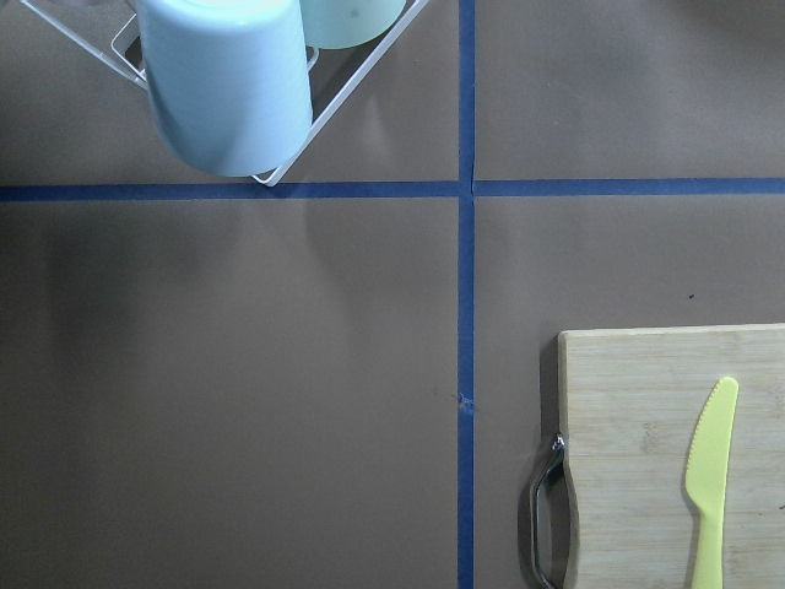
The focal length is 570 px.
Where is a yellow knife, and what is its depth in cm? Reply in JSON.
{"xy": [709, 448], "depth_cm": 32.9}
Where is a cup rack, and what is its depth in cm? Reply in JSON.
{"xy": [126, 33], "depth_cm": 34.5}
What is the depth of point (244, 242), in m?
0.354
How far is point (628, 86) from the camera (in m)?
0.342
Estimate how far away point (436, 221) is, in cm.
34.9
